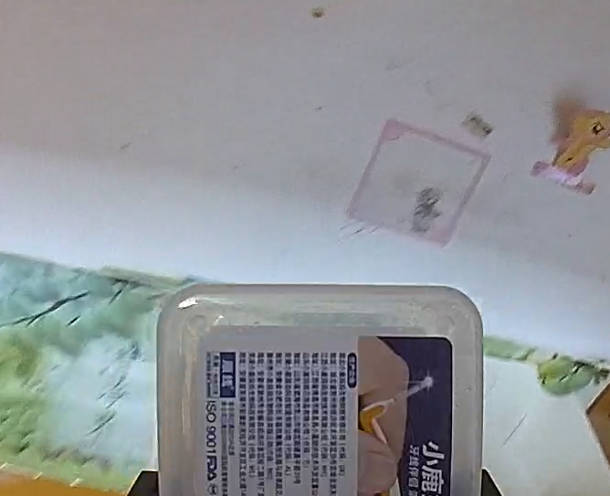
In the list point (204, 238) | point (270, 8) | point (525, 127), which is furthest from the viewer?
point (204, 238)

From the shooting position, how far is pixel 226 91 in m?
0.316

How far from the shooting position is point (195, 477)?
0.090 metres

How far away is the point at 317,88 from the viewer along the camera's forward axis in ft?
1.039

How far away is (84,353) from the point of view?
0.408 metres

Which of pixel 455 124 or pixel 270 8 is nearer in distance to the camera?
pixel 270 8

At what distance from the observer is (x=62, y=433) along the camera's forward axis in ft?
1.164

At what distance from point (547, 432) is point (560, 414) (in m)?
0.020

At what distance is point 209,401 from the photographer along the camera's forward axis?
9.4 centimetres

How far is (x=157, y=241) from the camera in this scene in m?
0.362

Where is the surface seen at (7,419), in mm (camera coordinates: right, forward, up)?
(-215, 349, -116)

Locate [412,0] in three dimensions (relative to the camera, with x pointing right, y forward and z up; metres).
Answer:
(0.059, 0.290, 0.141)

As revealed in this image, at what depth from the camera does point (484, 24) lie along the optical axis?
0.970ft

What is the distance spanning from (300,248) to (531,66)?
0.188 metres

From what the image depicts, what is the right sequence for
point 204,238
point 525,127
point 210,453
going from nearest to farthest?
point 210,453, point 525,127, point 204,238

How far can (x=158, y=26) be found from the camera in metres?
0.293

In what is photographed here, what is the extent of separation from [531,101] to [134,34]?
0.237m

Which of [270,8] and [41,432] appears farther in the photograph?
[41,432]

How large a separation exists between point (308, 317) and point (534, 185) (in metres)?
0.298

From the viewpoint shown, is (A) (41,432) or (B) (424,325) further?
(A) (41,432)

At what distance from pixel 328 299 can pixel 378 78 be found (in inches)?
9.58

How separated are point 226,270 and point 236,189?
0.196ft

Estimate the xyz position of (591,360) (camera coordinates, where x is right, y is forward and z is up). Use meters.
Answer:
(0.243, 0.425, -0.088)
